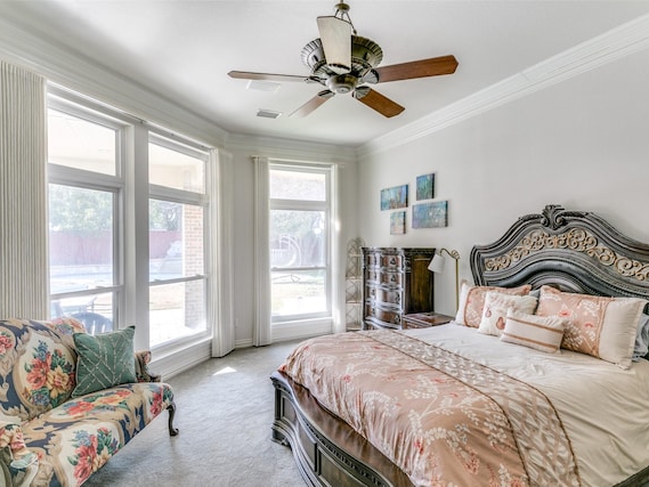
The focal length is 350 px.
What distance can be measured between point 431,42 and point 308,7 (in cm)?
97

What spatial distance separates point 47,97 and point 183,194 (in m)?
1.65

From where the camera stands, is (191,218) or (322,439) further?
(191,218)

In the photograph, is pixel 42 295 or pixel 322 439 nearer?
pixel 322 439

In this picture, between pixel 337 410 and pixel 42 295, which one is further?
pixel 42 295

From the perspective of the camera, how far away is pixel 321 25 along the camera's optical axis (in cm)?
164

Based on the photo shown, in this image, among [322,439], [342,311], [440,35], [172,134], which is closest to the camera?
[322,439]

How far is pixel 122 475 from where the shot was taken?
7.57 feet

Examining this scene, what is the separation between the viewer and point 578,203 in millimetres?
2801

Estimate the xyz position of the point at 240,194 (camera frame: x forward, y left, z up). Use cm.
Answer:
(508, 119, 70)

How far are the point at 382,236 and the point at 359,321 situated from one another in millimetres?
1458

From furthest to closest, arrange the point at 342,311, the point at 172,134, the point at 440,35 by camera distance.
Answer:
1. the point at 342,311
2. the point at 172,134
3. the point at 440,35

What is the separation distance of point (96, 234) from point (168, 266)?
3.07 ft

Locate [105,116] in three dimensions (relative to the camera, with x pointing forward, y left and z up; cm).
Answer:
(333, 201, 117)

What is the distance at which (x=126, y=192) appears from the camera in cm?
357

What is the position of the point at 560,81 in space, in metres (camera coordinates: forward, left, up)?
(2.89, -1.97, 1.35)

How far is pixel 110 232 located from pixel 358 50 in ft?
9.42

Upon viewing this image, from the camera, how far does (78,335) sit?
245 centimetres

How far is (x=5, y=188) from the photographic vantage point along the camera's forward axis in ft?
8.02

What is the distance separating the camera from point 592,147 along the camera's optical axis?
2.71 m

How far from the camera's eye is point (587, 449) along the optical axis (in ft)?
5.56

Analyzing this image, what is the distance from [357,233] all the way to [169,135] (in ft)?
9.94

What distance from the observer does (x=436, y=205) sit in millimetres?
4182
